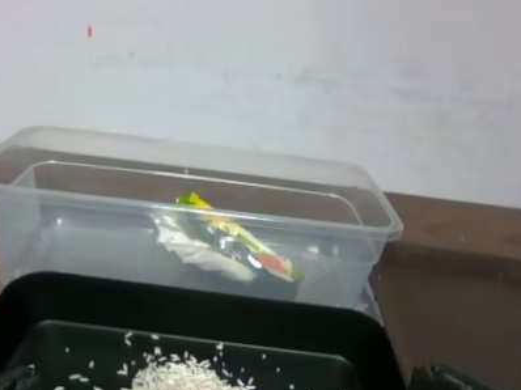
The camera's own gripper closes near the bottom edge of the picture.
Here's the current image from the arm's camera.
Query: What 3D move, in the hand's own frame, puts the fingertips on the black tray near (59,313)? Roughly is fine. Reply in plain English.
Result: Using the gripper's own axes, the move from the fingertips to the black tray near (59,313) is 5 inches to the left, 5 inches down and 8 inches forward.
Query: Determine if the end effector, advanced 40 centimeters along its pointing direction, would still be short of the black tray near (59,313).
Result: No.
